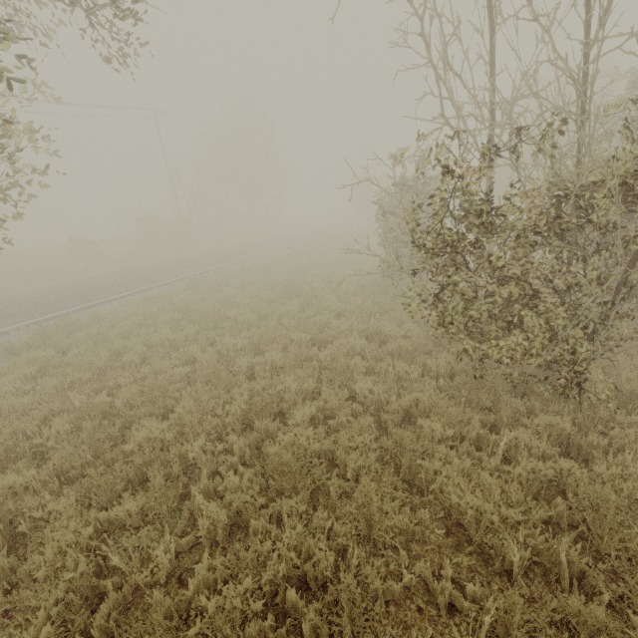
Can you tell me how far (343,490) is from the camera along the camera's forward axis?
4.12 m

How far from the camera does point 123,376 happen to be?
6.92 metres

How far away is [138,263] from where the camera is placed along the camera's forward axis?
78.8 feet

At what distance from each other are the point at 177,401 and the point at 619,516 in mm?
6376

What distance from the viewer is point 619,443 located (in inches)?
161

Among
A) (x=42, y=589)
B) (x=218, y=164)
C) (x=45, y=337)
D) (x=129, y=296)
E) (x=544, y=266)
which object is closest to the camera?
(x=42, y=589)

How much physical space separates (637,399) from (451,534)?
3756mm

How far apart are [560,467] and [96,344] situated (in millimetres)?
10931

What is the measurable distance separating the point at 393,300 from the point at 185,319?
6.47m

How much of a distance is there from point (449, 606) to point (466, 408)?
8.76 ft

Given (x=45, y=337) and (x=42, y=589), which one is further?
(x=45, y=337)

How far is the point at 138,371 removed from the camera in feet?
24.4

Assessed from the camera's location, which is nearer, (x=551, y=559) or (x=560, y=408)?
(x=551, y=559)

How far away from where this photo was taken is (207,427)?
15.9 feet

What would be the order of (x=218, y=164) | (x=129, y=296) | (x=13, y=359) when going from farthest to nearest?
(x=218, y=164) > (x=129, y=296) > (x=13, y=359)

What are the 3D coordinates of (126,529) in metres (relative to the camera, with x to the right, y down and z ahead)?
(-2.34, 2.56, 3.87)

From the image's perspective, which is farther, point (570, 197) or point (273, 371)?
point (273, 371)

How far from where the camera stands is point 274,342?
7961 millimetres

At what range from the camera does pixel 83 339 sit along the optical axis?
9031 millimetres

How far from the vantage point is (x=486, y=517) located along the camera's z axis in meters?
3.15

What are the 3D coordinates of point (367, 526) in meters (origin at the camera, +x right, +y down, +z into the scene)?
(0.53, 2.28, 3.50)

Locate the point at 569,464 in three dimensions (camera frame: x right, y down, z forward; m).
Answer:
(2.98, 1.72, 3.79)
